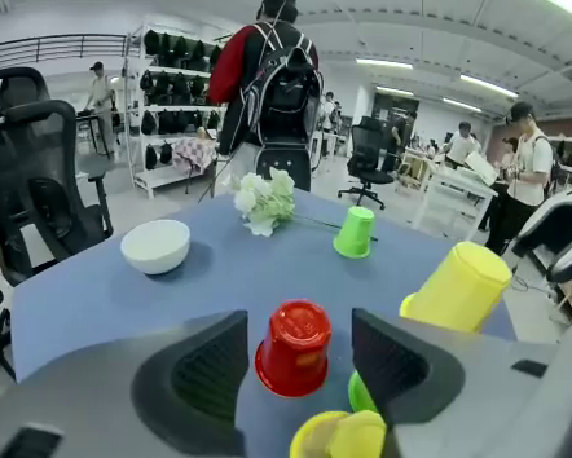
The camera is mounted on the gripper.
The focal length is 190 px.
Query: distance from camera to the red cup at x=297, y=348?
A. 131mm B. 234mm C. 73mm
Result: A
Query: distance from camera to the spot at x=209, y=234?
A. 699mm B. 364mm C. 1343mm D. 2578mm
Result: B
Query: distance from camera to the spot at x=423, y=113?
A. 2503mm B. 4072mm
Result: B
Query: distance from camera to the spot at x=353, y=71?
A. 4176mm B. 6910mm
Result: A
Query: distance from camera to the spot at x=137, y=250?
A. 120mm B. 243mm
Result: B
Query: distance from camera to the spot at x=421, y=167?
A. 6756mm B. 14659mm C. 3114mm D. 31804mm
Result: C
